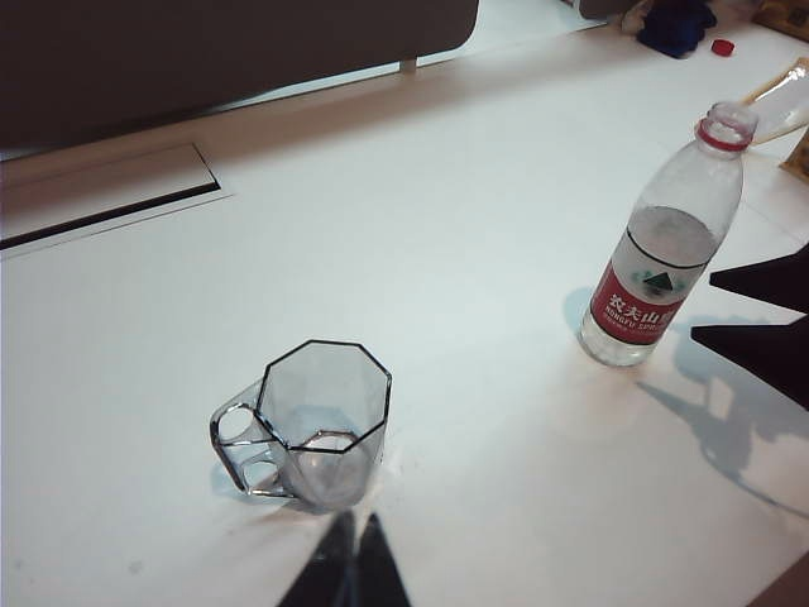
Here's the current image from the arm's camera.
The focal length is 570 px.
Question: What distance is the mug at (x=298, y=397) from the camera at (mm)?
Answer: 392 mm

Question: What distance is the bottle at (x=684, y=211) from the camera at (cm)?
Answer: 37.9 cm

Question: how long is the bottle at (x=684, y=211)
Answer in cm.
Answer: 22.7 cm

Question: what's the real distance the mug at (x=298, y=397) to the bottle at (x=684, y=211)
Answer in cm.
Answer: 28.5 cm

